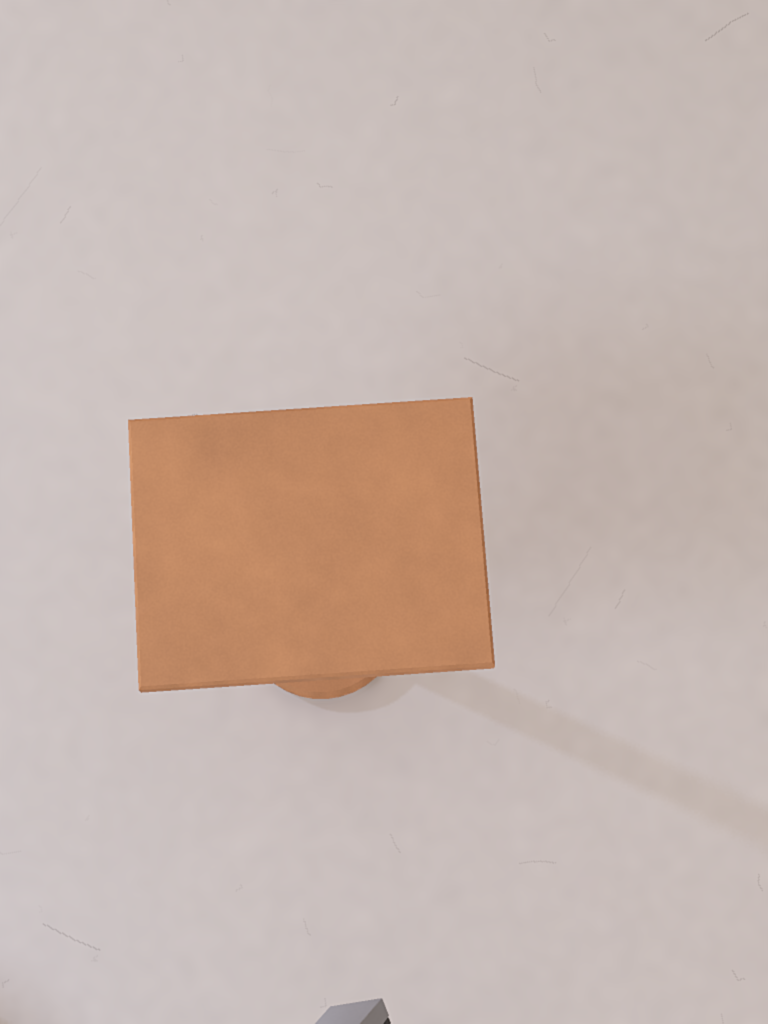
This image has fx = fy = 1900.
Query: Find the depth of the spot at pixel [443, 491].
1) 1144 mm 2) 618 mm
Result: 2)
Query: How far from the spot at pixel [185, 657] is the spot at pixel [595, 635]?
1) 92 mm 2) 139 mm 3) 321 mm 4) 211 mm
Result: 4)
Query: What depth would a depth sensor at the camera report for the spot at pixel [595, 635]?
1) 756 mm 2) 170 mm 3) 359 mm 4) 1595 mm
Result: 1)
Query: distance camera the spot at pixel [129, 384]
1) 780 mm 2) 512 mm
Result: 1)
Query: How far away does the spot at pixel [221, 547] sit from the point where this was shot?
1) 134 mm 2) 287 mm 3) 614 mm
Result: 3)
Query: Find the distance between the spot at pixel [129, 384] and the spot at pixel [192, 763].
1) 75 mm 2) 17 mm 3) 158 mm 4) 36 mm
Result: 3)
Query: For the spot at pixel [192, 763] and the spot at pixel [185, 657], which is farther from the camera?
1) the spot at pixel [185, 657] 2) the spot at pixel [192, 763]
Result: 2)
